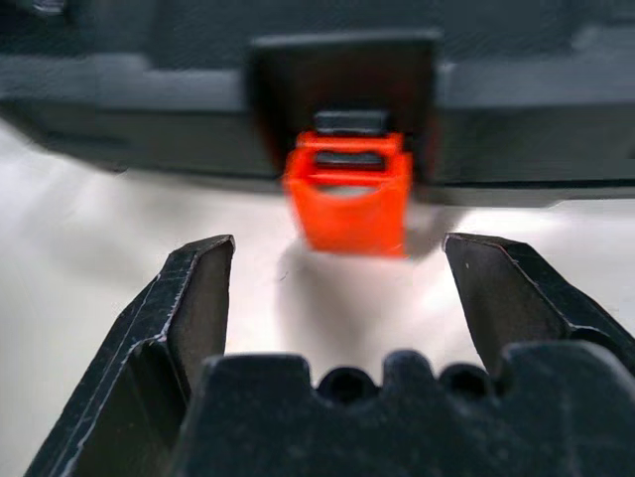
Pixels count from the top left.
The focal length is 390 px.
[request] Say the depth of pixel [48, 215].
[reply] 5.6 in
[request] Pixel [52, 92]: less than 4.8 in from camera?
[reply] yes
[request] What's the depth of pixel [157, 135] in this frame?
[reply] 3.4 in
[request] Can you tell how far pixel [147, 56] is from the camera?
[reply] 3.0 in
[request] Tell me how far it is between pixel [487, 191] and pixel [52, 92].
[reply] 3.8 in
